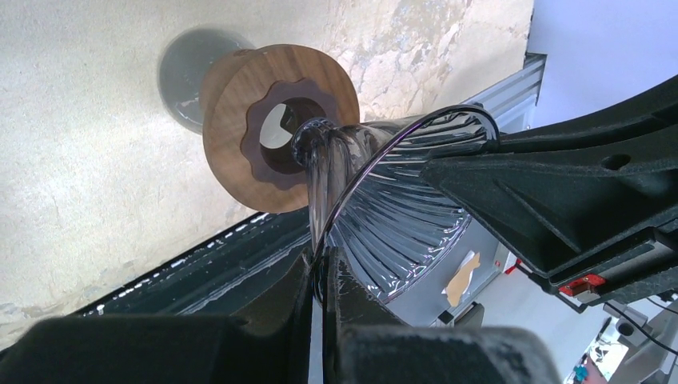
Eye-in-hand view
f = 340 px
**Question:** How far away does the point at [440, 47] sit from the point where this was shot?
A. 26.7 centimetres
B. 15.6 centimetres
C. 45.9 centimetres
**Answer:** C. 45.9 centimetres

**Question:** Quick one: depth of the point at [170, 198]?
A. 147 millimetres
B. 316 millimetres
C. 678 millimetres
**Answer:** B. 316 millimetres

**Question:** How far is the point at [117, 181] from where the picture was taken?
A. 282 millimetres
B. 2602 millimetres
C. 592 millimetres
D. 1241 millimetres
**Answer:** A. 282 millimetres

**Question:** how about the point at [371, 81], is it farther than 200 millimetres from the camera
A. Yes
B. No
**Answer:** A. Yes

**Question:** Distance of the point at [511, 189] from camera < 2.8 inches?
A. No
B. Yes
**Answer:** A. No

